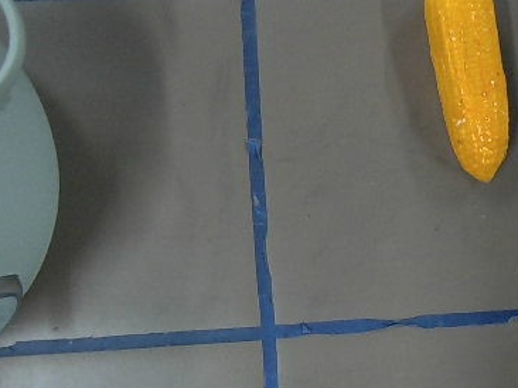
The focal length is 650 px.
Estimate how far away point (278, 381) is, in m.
0.462
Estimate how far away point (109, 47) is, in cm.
43.7
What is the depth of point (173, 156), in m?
0.445
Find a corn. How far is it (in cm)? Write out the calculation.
Position in the image: (460, 20)
Opposite edges: (436, 80), (503, 69)
Apparent size = sqrt((503 - 436)^2 + (80 - 69)^2) = 68 px
Actual size ≈ 4.3 cm
Depth = focal length * actual size / apparent size = 650 * 4.3 / 68 = 41.1 cm
